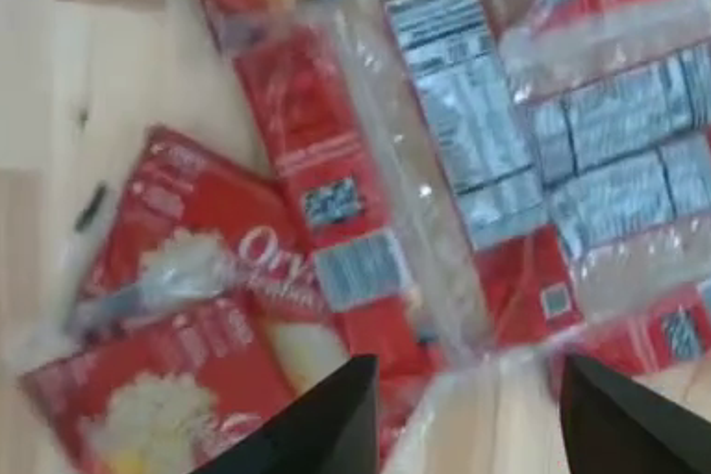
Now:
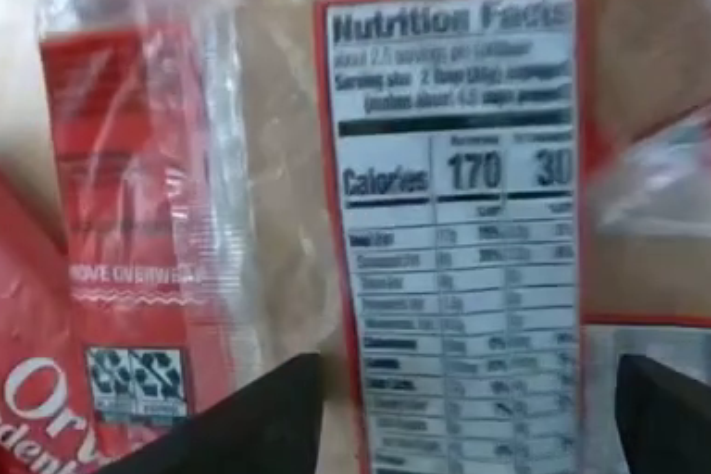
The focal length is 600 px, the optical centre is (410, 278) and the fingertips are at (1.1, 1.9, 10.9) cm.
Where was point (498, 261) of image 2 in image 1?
[477, 84]
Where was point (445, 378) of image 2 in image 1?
[473, 138]
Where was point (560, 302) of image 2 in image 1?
[503, 96]
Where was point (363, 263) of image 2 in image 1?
[428, 100]
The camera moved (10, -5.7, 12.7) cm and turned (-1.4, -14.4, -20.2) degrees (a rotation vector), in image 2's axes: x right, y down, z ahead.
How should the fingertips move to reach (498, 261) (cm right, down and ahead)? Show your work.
Same point in image 1: (477, 84)
Lens distortion: small
With the camera's turn undone = (477, 84) rotated by (1.4, 14.4, 20.2) degrees = (709, 118)
Parallax in x = 709 - 498 = 211 px
Pixels from centre = 709 - 410 = 299 px
Depth = (focal length · move right - pixels from centre · move ahead) / parallax = (600 · 10 - 299 · 12.7) / 211 = (6000 - 3797.3) / 211 = 2202.7 / 211 = 10.4 cm
Right of the camera = (x - centre x) · depth / focal length = (498 - 410) · 10.4 / 600 = 1.5 cm
Down from the camera = (y - centre y) · depth / focal length = (261 - 278) · 10.4 / 600 = -0.3 cm
Offset = (right, down, depth) - fingertips = (1.5, -0.3, 10.4) - (1.1, 1.9, 10.9) = (0.4, -2.2, -0.5) cm
Between the fingers? no
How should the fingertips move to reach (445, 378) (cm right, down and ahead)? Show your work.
Same point in image 1: (473, 138)
Lens distortion: small
With the camera's turn undone = (473, 138) rotated by (1.4, 14.4, 20.2) degrees = (683, 173)
Parallax in x = 683 - 445 = 238 px
Pixels from centre = 683 - 410 = 273 px
Depth = (focal length · move right - pixels from centre · move ahead) / parallax = (600 · 10 - 273 · 12.7) / 238 = (6000 - 3467.1) / 238 = 2532.9 / 238 = 10.6 cm
Right of the camera = (x - centre x) · depth / focal length = (445 - 410) · 10.6 / 600 = 0.6 cm
Down from the camera = (y - centre y) · depth / focal length = (378 - 278) · 10.6 / 600 = 1.8 cm
Offset = (right, down, depth) - fingertips = (0.6, 1.8, 10.6) - (1.1, 1.9, 10.9) = (-0.5, -0.1, -0.3) cm
Between the fingers? yes
